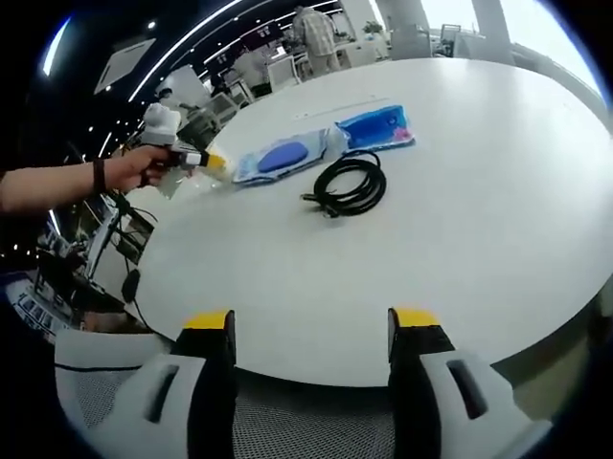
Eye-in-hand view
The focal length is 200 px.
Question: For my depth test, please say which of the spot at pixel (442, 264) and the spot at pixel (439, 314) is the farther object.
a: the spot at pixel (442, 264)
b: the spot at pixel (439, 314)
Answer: a

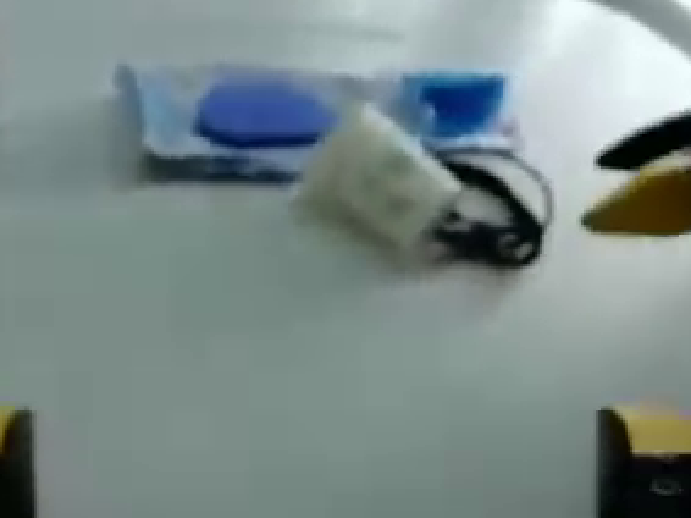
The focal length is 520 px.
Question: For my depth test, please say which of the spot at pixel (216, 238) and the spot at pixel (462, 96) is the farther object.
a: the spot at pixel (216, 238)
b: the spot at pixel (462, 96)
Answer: b

